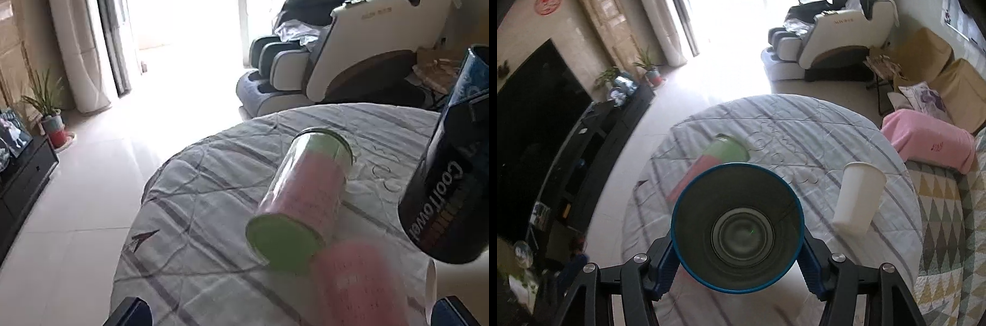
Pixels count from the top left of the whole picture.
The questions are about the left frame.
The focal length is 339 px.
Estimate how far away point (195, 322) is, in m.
0.240
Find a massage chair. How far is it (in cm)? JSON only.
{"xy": [368, 38], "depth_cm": 159.2}
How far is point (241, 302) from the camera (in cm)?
25.6
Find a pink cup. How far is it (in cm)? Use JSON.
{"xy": [362, 296], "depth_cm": 20.0}
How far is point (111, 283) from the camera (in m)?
1.095
